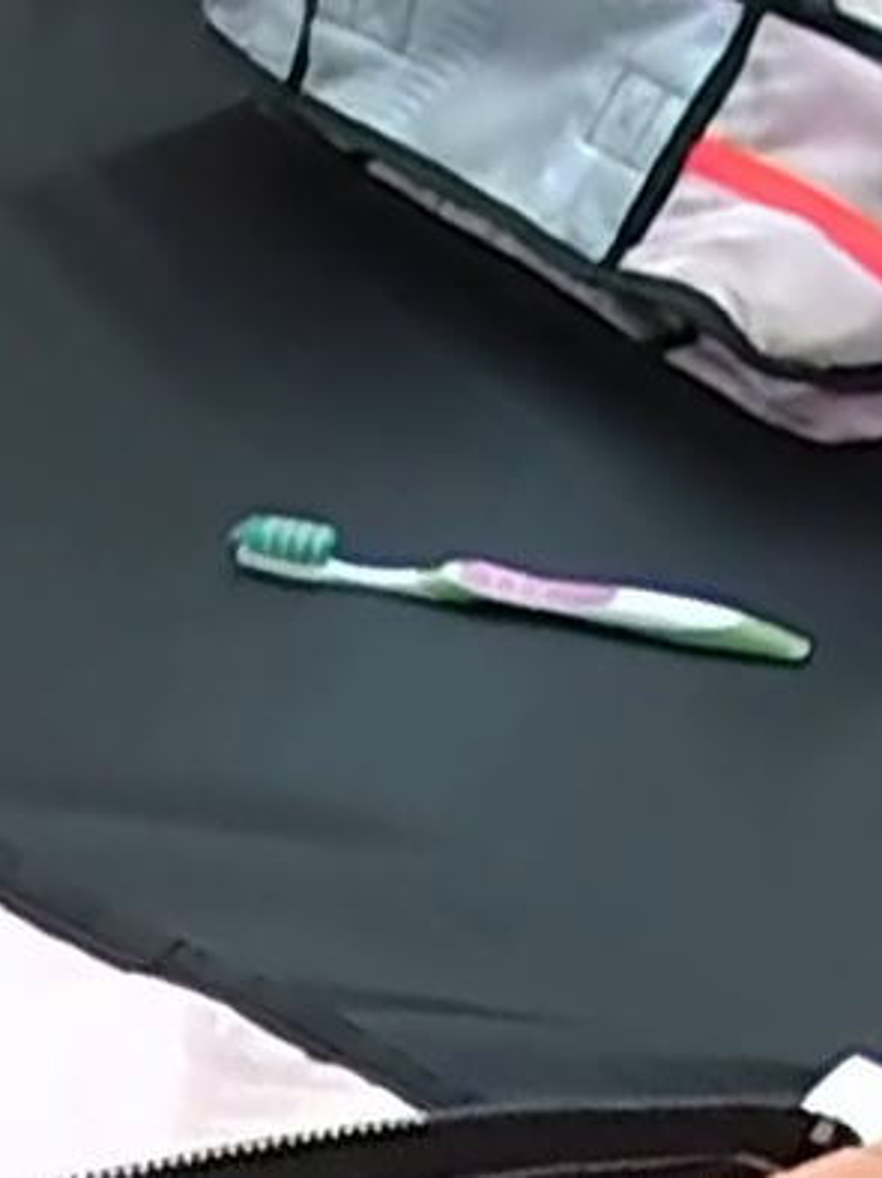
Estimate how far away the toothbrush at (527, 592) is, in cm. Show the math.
Edges: (228, 539), (801, 634)
Real size across the line of sight: about 19.1 cm
Size in pixels = sqrt((801 - 228)^2 + (634 - 539)^2) = 581 px
Focal length: about 2120 px
Distance = focal length * real size / size in pixels = 2120 * 19.1 / 581 = 69.7 cm
